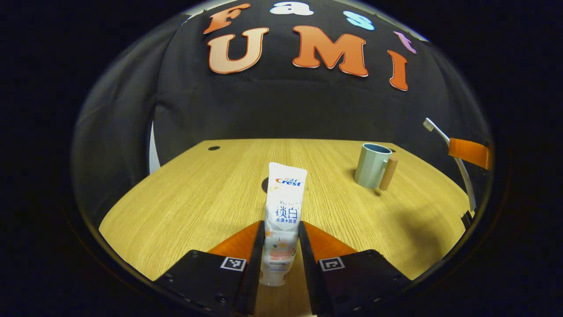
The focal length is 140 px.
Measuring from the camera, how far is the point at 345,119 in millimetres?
609

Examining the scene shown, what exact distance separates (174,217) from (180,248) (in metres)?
0.09

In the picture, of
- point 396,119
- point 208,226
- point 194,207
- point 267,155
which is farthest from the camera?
point 396,119

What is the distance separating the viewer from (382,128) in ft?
2.06

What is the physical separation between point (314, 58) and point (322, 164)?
21.00 inches

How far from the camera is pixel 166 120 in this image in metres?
0.50

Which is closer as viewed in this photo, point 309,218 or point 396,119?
point 309,218

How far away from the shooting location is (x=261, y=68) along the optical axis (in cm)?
48.1

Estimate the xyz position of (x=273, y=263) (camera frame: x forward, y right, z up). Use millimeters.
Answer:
(114, -7, -122)

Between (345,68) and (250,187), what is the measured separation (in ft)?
2.27

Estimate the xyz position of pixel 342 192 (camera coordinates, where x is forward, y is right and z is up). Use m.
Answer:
(0.291, 0.141, -0.077)

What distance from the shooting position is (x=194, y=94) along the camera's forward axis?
0.53m

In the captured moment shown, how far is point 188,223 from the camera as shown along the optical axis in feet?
0.64

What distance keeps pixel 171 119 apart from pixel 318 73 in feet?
2.42

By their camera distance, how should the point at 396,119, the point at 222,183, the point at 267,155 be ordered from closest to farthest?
the point at 222,183
the point at 267,155
the point at 396,119

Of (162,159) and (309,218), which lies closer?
(309,218)

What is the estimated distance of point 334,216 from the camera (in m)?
0.23

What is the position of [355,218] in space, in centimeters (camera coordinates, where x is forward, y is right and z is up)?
(21.6, 14.0, -11.7)

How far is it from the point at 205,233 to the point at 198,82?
2.331ft

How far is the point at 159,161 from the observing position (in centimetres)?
53.5

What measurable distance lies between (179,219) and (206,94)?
619 millimetres

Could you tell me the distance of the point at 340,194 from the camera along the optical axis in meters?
0.28

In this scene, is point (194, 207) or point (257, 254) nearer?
point (257, 254)
